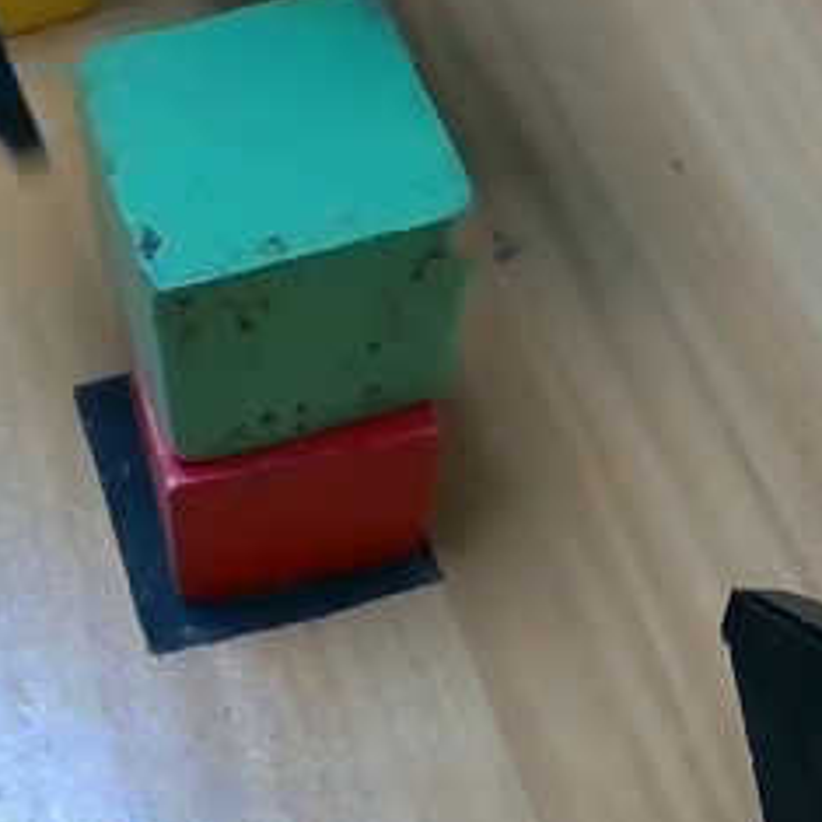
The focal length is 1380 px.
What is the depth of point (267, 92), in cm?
18.1
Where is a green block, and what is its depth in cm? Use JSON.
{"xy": [285, 180], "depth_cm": 17.3}
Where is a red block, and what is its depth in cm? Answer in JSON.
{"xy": [337, 498], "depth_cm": 21.0}
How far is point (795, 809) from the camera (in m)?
0.115
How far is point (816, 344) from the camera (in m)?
0.237
